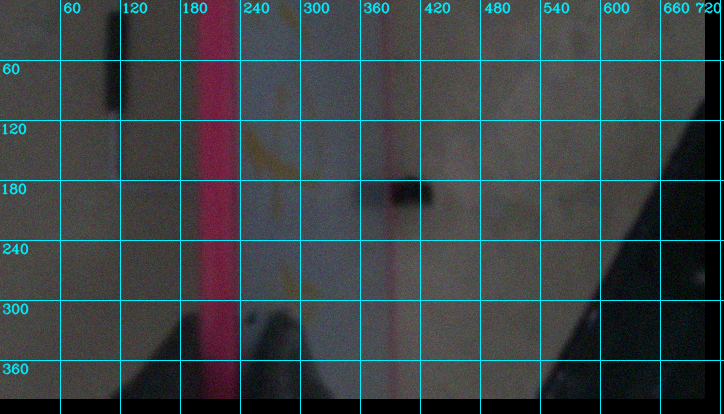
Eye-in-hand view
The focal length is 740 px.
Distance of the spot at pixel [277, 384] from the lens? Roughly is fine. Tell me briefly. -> Looks like 11 centimeters.
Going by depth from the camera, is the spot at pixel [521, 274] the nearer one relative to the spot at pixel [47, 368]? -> no
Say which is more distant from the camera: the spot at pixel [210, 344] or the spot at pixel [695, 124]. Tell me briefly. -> The more distant is the spot at pixel [695, 124].
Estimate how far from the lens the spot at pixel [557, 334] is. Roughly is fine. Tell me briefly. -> The camera is 46 centimeters from the spot at pixel [557, 334].
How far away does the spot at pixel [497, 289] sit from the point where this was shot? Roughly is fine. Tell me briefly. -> Estimated at 45 centimeters.
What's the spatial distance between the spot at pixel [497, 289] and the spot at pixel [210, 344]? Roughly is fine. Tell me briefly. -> Straight line: 35 centimeters.
